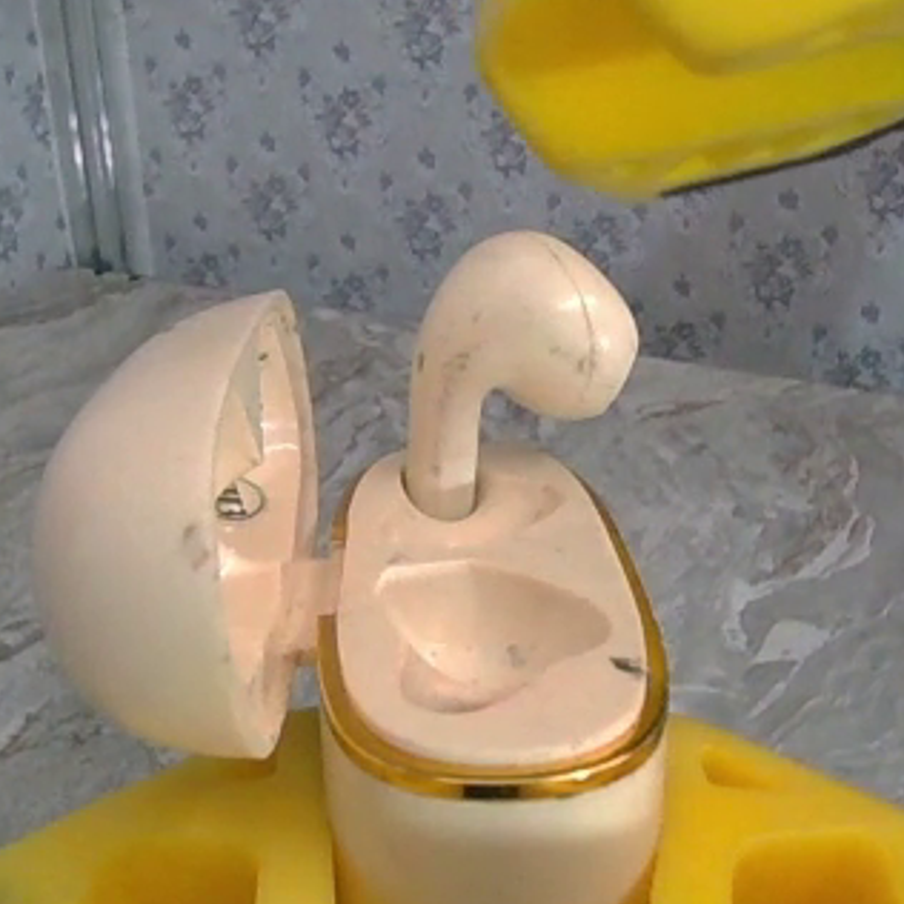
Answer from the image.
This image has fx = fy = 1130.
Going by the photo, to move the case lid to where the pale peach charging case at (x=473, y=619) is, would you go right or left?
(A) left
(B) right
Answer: B
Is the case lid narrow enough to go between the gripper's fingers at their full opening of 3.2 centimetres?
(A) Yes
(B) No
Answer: A
